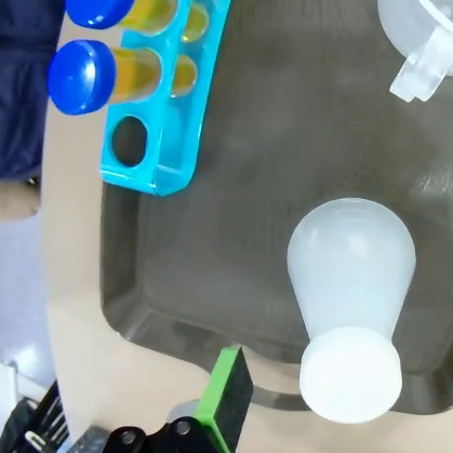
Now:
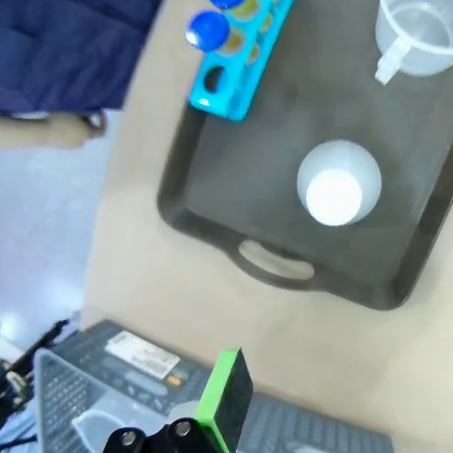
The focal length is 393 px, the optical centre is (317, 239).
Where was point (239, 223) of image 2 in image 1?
[219, 323]
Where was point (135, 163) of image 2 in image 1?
[71, 253]
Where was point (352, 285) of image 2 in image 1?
hidden
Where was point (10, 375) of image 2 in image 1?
[28, 435]
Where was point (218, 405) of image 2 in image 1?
on the gripper
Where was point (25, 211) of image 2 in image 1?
[18, 248]
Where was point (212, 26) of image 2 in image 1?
[78, 69]
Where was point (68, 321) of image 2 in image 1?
hidden
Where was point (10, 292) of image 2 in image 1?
[20, 331]
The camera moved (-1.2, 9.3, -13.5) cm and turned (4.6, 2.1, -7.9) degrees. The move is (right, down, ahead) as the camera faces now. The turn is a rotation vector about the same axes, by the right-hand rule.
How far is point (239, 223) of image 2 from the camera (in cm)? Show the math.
In image 1: (219, 323)
Lens distortion: small
Corrected for the turn = (219, 323) rotated by (-4.6, -2.1, 7.9) degrees = (188, 342)
Shift in y = 342 - 223 = 119 px
Pixels from centre = 342 - 239 = 103 px
Depth = (focal length * move down - pixels from centre * move ahead) / shift = (393 * 9.3 - 103 * (-13.5)) / 119 = (3654.9 - (-1390.5)) / 119 = 5045.4 / 119 = 42.4 cm
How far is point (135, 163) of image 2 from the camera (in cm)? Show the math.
In image 1: (71, 253)
Lens distortion: too large to triangulate
Depth ≈ 41.8 cm
